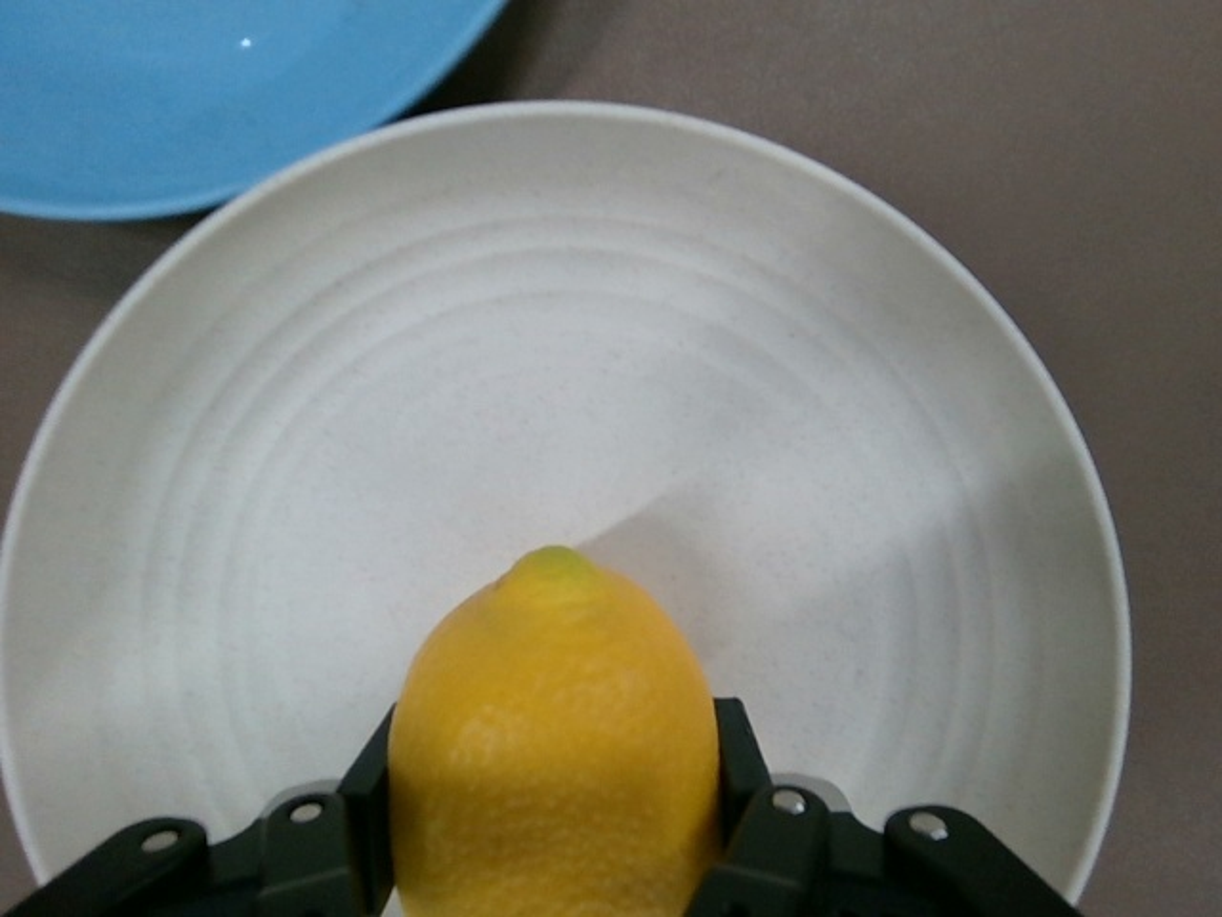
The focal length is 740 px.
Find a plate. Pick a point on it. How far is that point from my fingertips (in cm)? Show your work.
Where the fingertips would meet: pixel (567, 730), depth ≈ 16.4 cm
Plate: pixel (573, 344), depth ≈ 16.2 cm
Ahead = object depth − fingertip depth = 16.2 − 16.4 = -0.2 cm
Right of the fingertips ≈ 0.2 cm
Down from the fingertips ≈ -8.5 cm
Distance = √(ahead² + right² + down²) = √((-0.2)² + 0.2² + (-8.5)²) = 8.5 cm
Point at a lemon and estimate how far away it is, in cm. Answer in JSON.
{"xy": [554, 746], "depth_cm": 11.2}
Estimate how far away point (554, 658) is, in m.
0.12
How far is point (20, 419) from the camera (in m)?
0.17
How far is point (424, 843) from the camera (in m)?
0.11
